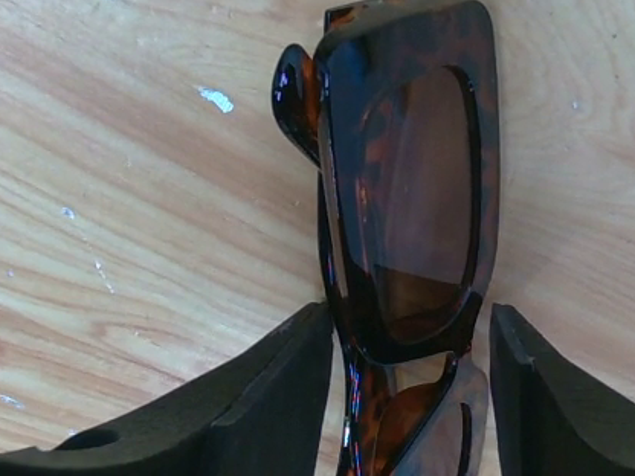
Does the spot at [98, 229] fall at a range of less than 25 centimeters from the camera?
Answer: yes
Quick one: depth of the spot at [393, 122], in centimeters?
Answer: about 11 centimeters
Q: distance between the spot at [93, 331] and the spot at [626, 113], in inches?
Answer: about 5 inches
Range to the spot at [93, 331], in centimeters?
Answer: about 16 centimeters
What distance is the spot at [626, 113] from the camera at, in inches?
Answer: about 5 inches
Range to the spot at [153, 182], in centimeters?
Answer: about 14 centimeters
